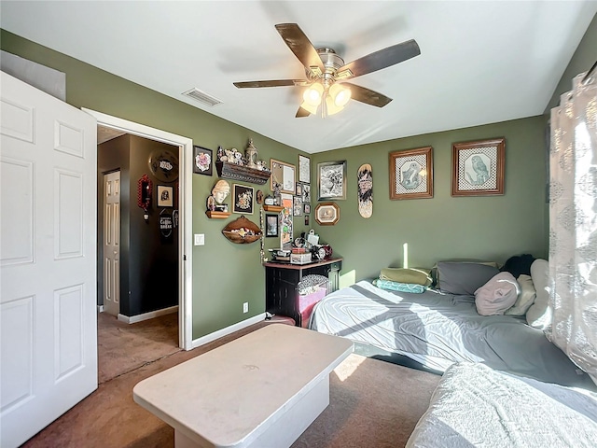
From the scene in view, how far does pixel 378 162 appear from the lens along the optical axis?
13.3 feet

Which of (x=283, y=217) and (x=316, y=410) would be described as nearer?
(x=316, y=410)

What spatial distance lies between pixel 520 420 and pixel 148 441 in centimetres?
191

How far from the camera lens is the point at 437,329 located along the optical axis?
93.4 inches

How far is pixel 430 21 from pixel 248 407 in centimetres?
227

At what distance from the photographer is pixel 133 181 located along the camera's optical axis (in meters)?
3.80

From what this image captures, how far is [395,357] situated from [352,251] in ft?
6.16

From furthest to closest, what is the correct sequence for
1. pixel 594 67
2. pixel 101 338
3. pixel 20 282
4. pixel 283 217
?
pixel 283 217 → pixel 101 338 → pixel 20 282 → pixel 594 67

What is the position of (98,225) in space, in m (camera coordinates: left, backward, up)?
(3.00, -4.25, -0.02)

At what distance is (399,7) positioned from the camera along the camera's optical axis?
156 cm

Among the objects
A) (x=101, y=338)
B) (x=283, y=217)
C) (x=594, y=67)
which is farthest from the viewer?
(x=283, y=217)

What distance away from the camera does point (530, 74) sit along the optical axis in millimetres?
2244

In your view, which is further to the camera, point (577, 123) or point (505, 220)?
point (505, 220)

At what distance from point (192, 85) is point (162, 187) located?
6.92 feet

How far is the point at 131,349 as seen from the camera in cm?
289

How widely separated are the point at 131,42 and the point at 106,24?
0.18 m

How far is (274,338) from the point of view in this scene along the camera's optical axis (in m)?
2.02

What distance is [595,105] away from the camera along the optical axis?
1.40 metres

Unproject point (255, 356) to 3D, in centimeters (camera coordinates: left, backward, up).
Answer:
(27, -175, -81)

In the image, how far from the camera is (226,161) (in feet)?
10.3

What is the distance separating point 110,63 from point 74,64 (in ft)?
0.78

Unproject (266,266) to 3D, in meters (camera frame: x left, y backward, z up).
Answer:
(0.43, -3.77, -0.56)

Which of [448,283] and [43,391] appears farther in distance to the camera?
[448,283]
